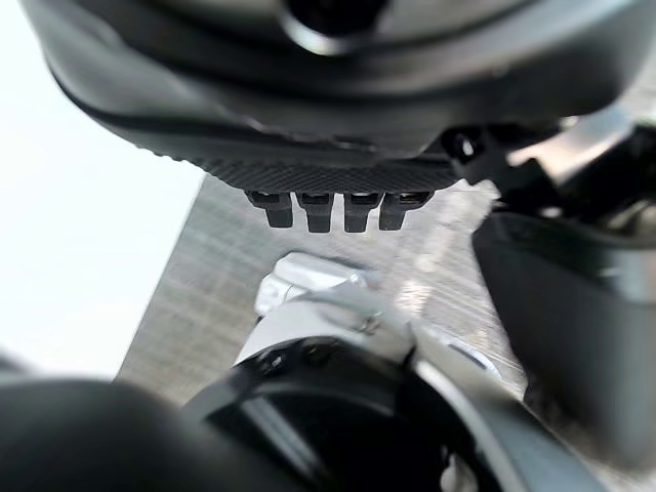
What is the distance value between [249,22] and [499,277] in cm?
5.9

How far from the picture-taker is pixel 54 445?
48mm

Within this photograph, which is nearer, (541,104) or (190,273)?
(541,104)

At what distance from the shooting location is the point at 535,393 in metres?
0.064

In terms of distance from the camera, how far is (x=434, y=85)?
4.1 cm

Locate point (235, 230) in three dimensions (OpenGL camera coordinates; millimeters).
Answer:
(-245, 78, -701)

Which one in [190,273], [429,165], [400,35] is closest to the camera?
[400,35]

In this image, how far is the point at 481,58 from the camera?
39 mm

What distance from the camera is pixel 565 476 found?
1.60 inches

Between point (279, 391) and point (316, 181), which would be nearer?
point (279, 391)

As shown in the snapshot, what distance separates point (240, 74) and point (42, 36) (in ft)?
0.097

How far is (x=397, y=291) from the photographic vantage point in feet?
2.194

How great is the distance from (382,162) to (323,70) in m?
0.028

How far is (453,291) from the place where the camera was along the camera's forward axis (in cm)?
64.8

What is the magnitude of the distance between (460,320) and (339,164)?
65.5 centimetres

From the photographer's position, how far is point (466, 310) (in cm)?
64.9

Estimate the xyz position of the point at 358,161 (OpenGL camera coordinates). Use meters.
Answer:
(0.003, 0.021, -0.063)

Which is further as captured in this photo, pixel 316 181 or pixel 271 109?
pixel 316 181

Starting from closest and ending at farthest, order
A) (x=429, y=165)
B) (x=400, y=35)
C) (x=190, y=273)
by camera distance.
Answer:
(x=400, y=35) < (x=429, y=165) < (x=190, y=273)

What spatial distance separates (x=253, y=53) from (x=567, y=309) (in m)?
0.064

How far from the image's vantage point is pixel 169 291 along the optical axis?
754mm

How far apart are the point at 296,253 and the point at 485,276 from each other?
0.617 meters

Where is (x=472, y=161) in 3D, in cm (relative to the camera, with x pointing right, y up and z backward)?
(2.2, 1.8, -5.2)
